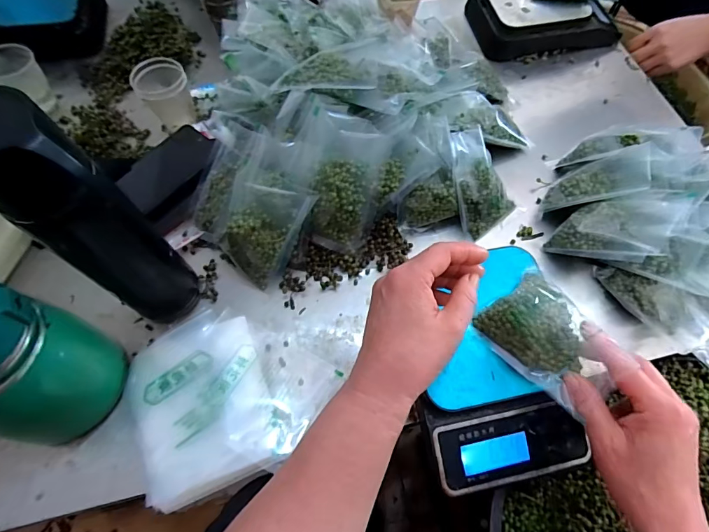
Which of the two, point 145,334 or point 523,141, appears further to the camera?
point 523,141

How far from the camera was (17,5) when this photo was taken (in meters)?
0.601

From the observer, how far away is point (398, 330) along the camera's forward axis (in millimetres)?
266

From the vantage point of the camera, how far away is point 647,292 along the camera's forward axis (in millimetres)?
406

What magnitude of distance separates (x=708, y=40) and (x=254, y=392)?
83.3 cm

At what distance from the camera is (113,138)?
1.819 ft

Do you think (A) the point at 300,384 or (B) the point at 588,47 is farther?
(B) the point at 588,47

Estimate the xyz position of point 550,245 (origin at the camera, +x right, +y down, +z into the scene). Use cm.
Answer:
(23.1, -2.4, 46.6)

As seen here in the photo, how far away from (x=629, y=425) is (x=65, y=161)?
0.419m

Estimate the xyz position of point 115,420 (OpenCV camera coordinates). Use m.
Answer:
(-0.225, 0.146, 0.396)

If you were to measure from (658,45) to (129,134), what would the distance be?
0.829 meters

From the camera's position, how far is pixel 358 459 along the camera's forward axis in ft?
0.834

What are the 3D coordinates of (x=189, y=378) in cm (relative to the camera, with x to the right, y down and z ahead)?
(-15.8, 10.9, 40.0)

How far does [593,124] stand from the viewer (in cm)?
56.0

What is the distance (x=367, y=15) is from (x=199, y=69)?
269 millimetres

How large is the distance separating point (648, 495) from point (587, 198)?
0.311m

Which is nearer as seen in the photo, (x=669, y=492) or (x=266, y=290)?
(x=669, y=492)

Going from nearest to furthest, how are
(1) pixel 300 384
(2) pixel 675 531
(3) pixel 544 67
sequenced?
(2) pixel 675 531 < (1) pixel 300 384 < (3) pixel 544 67

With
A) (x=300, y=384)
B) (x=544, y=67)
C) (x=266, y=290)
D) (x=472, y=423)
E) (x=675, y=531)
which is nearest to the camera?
(x=675, y=531)

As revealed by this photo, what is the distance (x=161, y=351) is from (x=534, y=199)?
18.51 inches

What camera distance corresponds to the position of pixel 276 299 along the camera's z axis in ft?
1.477

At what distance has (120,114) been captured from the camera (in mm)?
580

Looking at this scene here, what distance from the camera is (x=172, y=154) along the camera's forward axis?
529 mm
